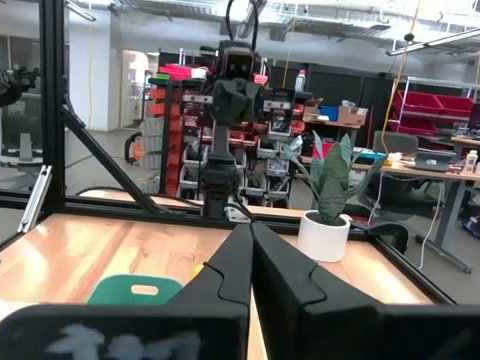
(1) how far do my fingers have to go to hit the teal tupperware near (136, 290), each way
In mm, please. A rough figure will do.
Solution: left by 115 millimetres, then down by 218 millimetres, then forward by 241 millimetres
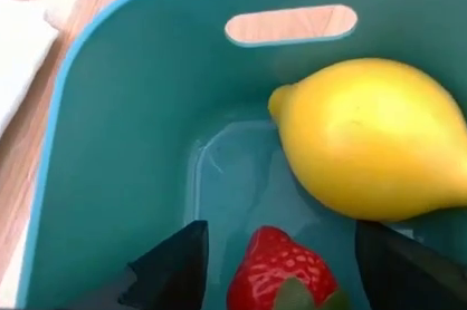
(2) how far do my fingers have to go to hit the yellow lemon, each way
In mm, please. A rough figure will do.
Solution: right by 21 millimetres, then up by 33 millimetres, then back by 13 millimetres
